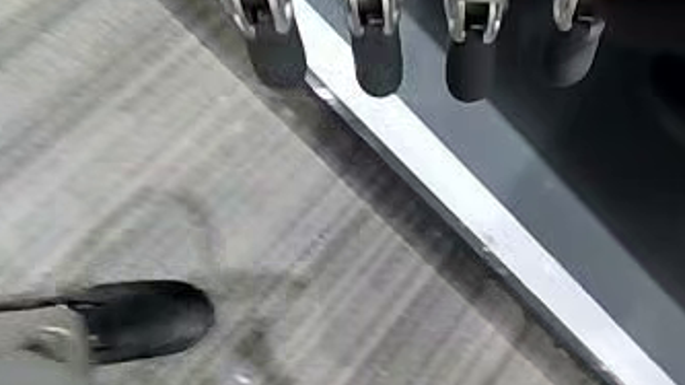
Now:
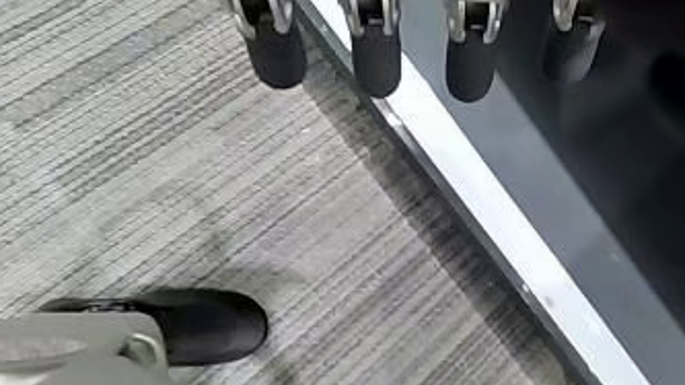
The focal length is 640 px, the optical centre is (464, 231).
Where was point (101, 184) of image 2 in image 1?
[8, 179]
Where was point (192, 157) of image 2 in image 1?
[104, 141]
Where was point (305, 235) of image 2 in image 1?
[236, 208]
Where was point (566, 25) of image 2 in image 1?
on the gripper
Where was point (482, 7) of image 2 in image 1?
on the gripper
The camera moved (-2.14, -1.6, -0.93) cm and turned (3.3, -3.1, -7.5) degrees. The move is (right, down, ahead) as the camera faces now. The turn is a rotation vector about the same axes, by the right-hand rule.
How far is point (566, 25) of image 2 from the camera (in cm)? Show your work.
In image 1: it moves with the camera, so can't triangulate
Depth by eye ≈ 14.1 cm
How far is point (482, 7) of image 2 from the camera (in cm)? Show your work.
In image 1: it moves with the camera, so can't triangulate
Depth by eye ≈ 13.6 cm
